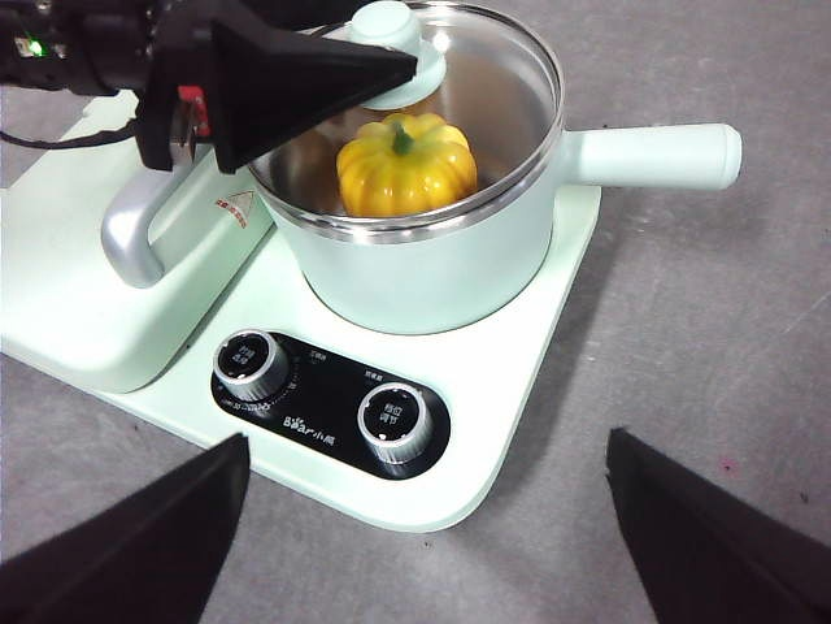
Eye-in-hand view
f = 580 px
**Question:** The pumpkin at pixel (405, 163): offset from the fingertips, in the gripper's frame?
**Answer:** 0.011 m left, 0.032 m up, 0.219 m forward

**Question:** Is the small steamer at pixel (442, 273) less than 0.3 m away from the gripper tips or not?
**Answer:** Yes

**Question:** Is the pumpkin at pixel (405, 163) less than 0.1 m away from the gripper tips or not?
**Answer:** No

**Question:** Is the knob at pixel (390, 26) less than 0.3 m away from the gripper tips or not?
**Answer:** Yes

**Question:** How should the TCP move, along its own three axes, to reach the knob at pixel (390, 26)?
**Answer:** 0.015 m left, 0.094 m up, 0.169 m forward

